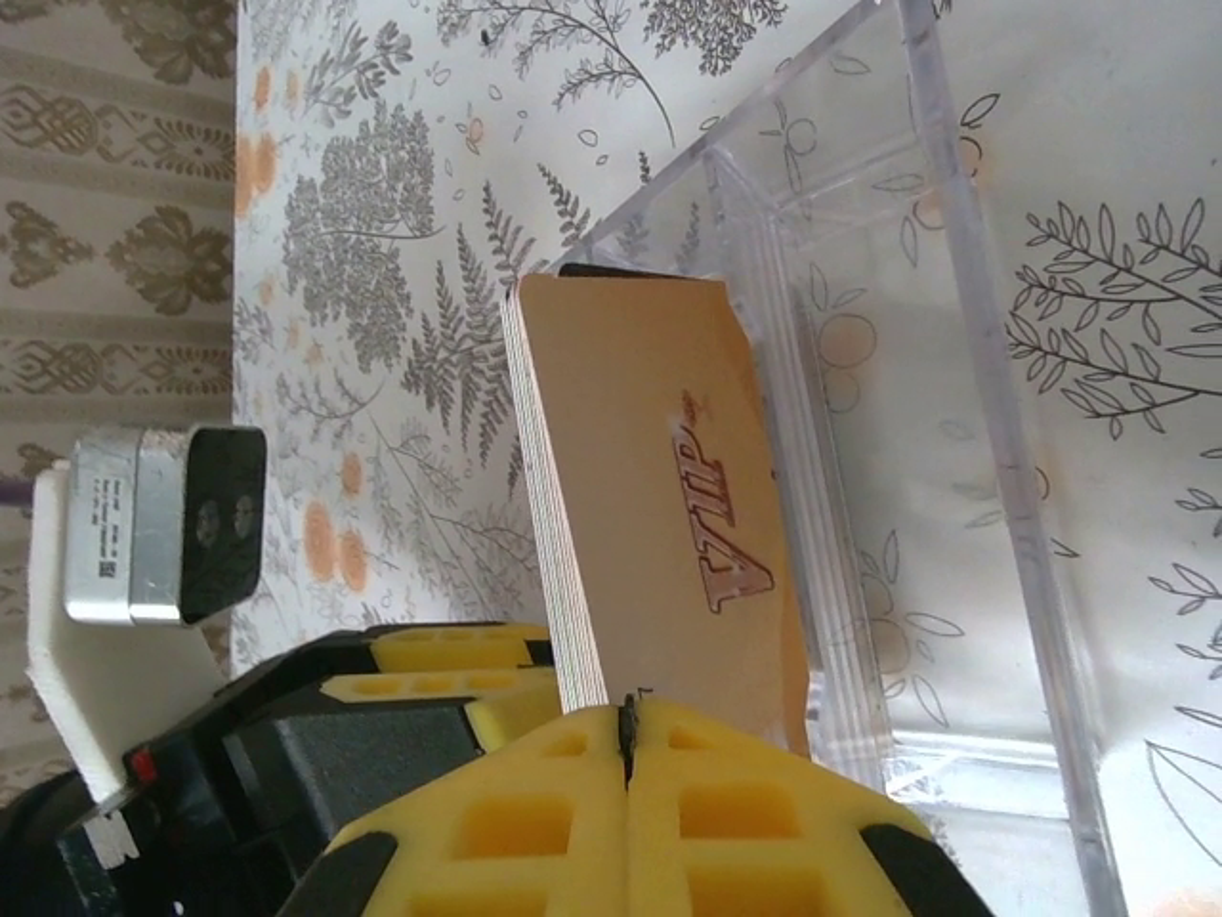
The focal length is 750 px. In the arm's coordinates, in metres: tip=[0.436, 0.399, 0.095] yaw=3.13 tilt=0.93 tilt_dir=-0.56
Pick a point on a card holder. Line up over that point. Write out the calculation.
Card holder: pixel (955, 383)
Spot straight below the gripper: (918, 635)
Gap right in the image ≈ 0.008 m
Gap up in the image ≈ 0.047 m
Image right, in the arm's axes = (cos(yaw), sin(yaw)) = (cos(3.13), sin(3.13)) = (-1.000, 0.012)
Image up, in the arm's axes = (-sin(yaw), cos(yaw)) = (-0.012, -1.000)
Move = gap right × image right + gap up × image up = 0.008 × (-1.000, 0.012) + 0.047 × (-0.012, -1.000) = (-0.009, -0.047) m
Target = tip + move = (0.436, 0.399) + (-0.009, -0.047) = (0.427, 0.352) m
Length of the move = √((-0.009)² + (-0.047)²) = 0.048 m
Lined up before moving (within 0.02 m)? 0.048 ≥ 0.02, so no
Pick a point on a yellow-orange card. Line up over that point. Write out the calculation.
Yellow-orange card: pixel (659, 497)
Spot straight below the gripper: (918, 635)
Gap right in the image ≈ -0.019 m
Gap up in the image ≈ 0.029 m
Image right, in the arm's axes = (cos(yaw), sin(yaw)) = (cos(3.13), sin(3.13)) = (-1.000, 0.012)
Image up, in the arm's axes = (-sin(yaw), cos(yaw)) = (-0.012, -1.000)
Move = gap right × image right + gap up × image up = -0.019 × (-1.000, 0.012) + 0.029 × (-0.012, -1.000) = (0.019, -0.029) m
Target = tip + move = (0.436, 0.399) + (0.019, -0.029) = (0.455, 0.370) m
Length of the move = √(0.019² + (-0.029)²) = 0.035 m
Lined up before moving (within 0.02 m)? 0.035 ≥ 0.02, so no
